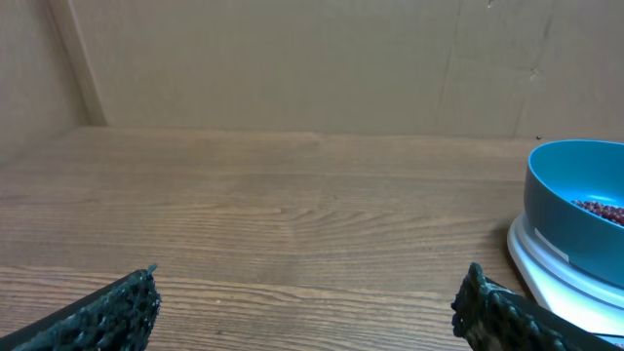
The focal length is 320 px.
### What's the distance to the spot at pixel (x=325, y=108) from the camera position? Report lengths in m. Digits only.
0.599

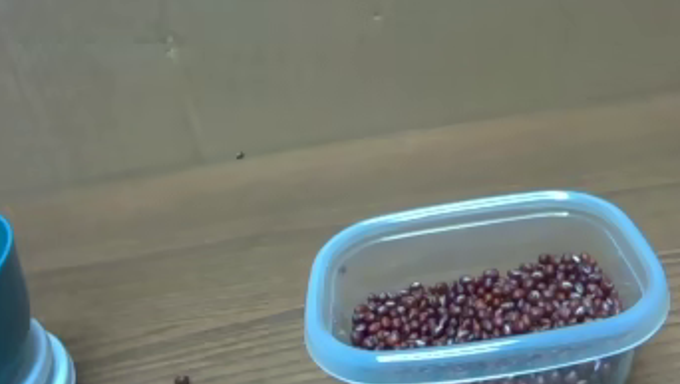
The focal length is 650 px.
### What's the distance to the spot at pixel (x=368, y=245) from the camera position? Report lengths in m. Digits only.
0.344

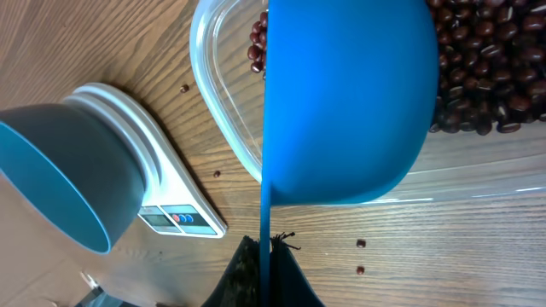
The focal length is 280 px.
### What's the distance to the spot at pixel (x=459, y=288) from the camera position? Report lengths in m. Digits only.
0.225

